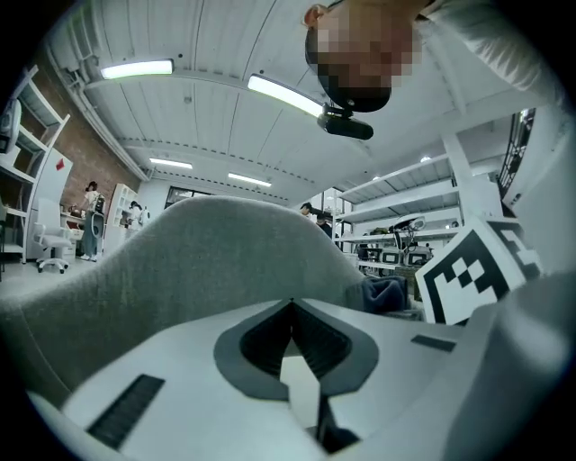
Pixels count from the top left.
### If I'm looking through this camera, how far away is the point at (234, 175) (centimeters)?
325.3

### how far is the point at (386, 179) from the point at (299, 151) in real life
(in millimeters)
1881

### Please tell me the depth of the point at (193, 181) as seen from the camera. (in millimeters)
4006

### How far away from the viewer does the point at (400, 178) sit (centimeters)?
154.4

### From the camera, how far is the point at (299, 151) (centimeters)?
272.1

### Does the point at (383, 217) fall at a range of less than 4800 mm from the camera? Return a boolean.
True

